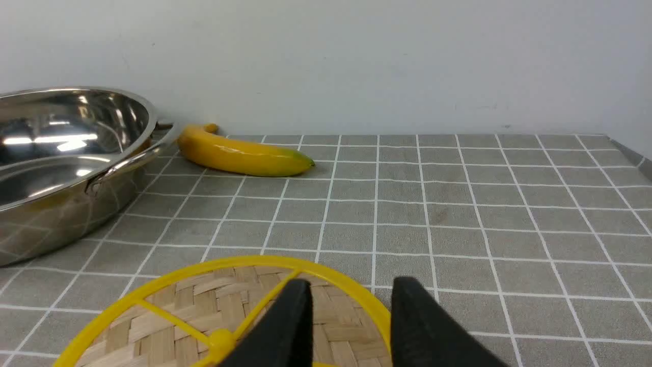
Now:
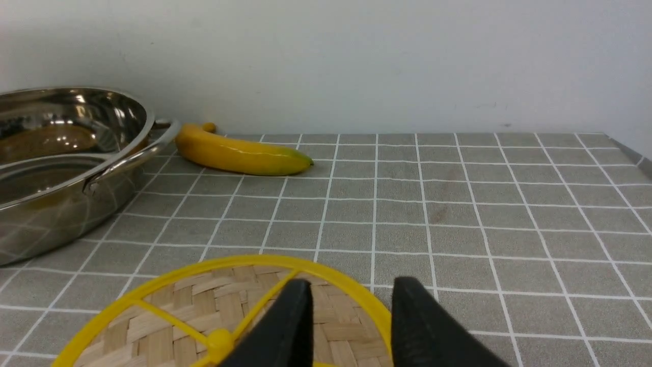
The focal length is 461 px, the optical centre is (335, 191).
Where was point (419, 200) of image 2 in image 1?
[420, 201]
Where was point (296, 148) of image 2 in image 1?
[298, 149]
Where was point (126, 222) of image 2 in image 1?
[127, 222]
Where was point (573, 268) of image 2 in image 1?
[573, 269]
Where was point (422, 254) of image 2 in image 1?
[422, 255]
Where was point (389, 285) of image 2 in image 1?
[389, 286]
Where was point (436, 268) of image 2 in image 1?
[437, 270]
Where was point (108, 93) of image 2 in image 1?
[110, 93]
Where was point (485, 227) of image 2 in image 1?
[486, 228]
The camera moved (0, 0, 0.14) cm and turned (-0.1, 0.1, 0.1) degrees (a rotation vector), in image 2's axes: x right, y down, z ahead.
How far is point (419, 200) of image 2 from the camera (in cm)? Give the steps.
Match in image 1: (420, 201)
Lens distortion: small
Without the rotation = (420, 201) rotated by (0.1, -0.1, -0.1) degrees = (419, 200)
Shift in x = 419 - 419 = 0 px, too small to triangulate
Estimated depth ≈ 44.4 cm
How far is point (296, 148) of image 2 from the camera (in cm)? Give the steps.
Match in image 1: (298, 149)
Lens distortion: small
Without the rotation = (298, 149) rotated by (0.1, -0.1, -0.1) degrees = (297, 148)
Shift in x = 297 - 296 = 1 px, too small to triangulate
Estimated depth ≈ 54.8 cm
